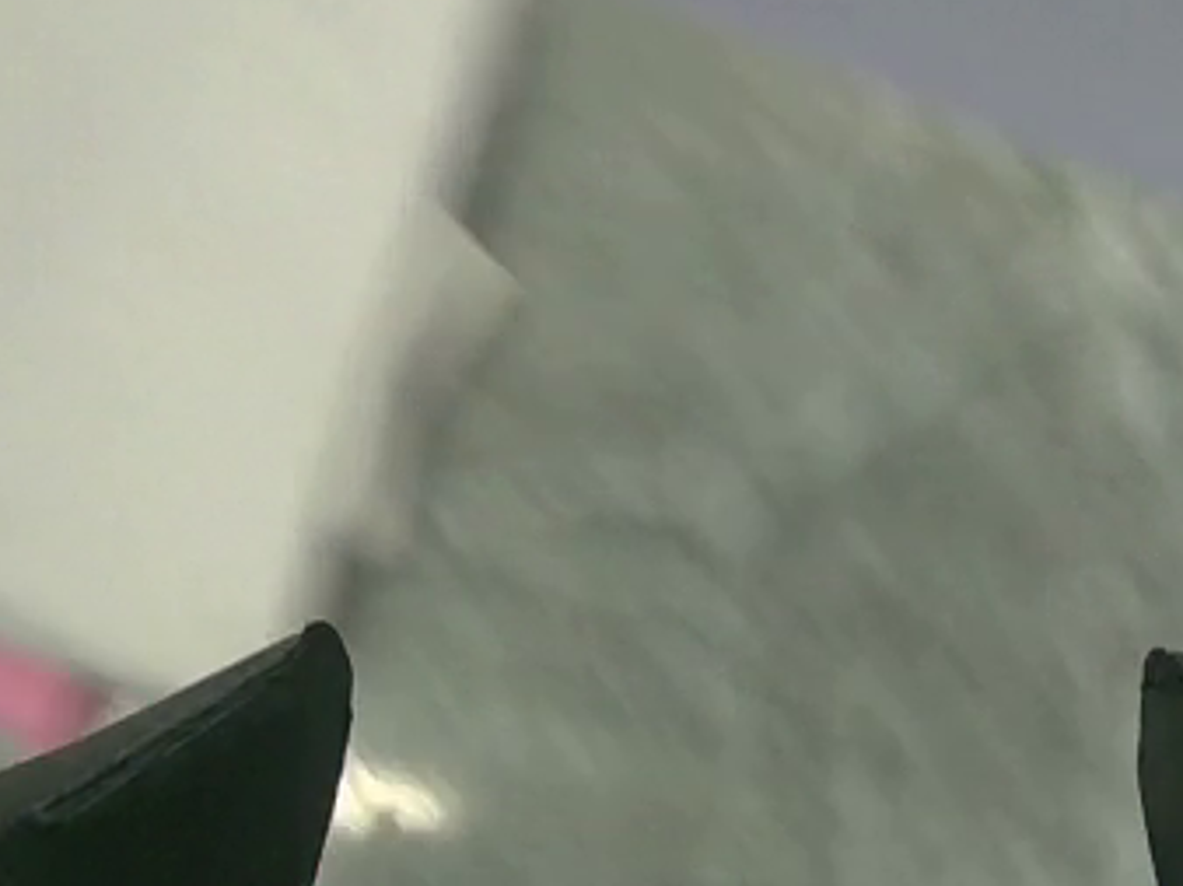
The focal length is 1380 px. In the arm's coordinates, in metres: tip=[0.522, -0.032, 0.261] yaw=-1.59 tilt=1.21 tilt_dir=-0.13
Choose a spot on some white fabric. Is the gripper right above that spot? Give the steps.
White fabric: at (85, 82)
Where the gripper would land: (530, 842)
Offset right in the picture ≈ -0.136 m
Offset up in the picture ≈ 0.193 m
Picture right, in the arm's axes = (cos(yaw), sin(yaw)) = (cos(-1.59), sin(-1.59)) = (-0.019, -1.000)
Picture up, in the arm's axes = (-sin(yaw), cos(yaw)) = (1.000, -0.019)
Move = offset right × picture right + offset up × picture up = -0.136 × (-0.019, -1.000) + 0.193 × (1.000, -0.019) = (0.196, 0.132) m
Goal = tip + move = (0.522, -0.032) + (0.196, 0.132) = (0.718, 0.100) m
Distance to move = √(0.196² + 0.132²) = 0.236 m
Lined up (within 0.02 m)? 0.236 ≥ 0.02, so no
